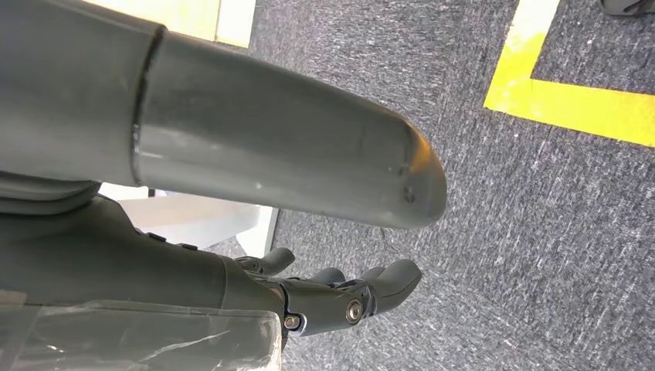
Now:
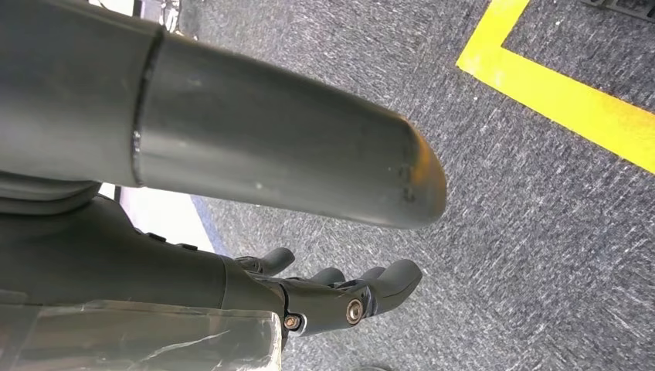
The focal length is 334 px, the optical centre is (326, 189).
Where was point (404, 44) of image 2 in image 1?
[421, 98]
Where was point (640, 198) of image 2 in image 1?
out of view
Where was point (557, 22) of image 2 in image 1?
[588, 41]
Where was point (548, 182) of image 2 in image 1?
[640, 209]
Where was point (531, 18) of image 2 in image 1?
[557, 44]
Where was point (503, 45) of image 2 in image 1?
[532, 76]
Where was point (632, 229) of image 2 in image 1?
out of view
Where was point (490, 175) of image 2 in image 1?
[560, 214]
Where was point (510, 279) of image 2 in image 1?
[629, 340]
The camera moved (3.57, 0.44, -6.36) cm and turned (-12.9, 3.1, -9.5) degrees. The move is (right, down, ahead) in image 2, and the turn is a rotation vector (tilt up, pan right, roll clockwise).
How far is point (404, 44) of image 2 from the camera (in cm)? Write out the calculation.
In image 1: (421, 98)
Lens distortion: small
With the camera's turn undone = (421, 98) rotated by (12.9, -3.1, 9.5) degrees = (430, 30)
Parallax in x = 430 - 404 = 26 px
Pixels from centre = 430 - 326 = 104 px
Depth = (focal length · move right - pixels from centre · move ahead) / parallax = (334 · 3.57 - 104 · (-6.36)) / 26 = (1192.38 - (-661.44)) / 26 = 1853.82 / 26 = 71.3 cm
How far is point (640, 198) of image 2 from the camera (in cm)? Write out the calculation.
In image 1: out of view, so can't triangulate
Estimated depth ≈ 44.7 cm
